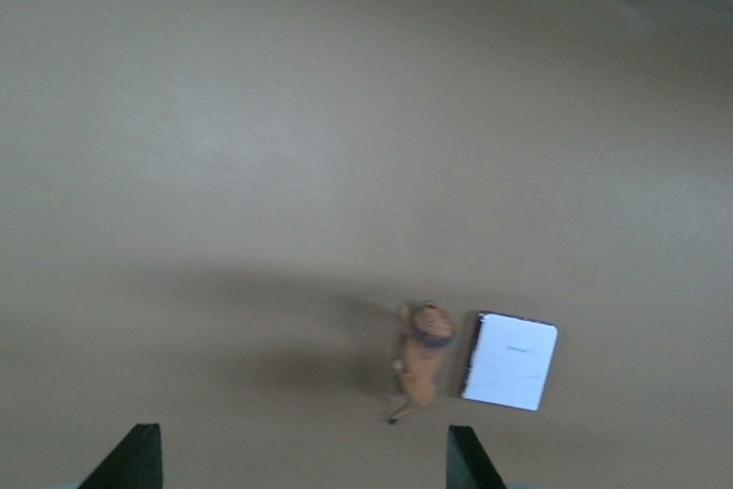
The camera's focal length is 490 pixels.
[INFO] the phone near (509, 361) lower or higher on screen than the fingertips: higher
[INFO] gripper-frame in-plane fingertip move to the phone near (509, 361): right by 0.17 m, then down by 0.07 m
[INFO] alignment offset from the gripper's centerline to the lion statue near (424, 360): right by 0.08 m, then down by 0.05 m
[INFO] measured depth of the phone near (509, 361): 0.46 m
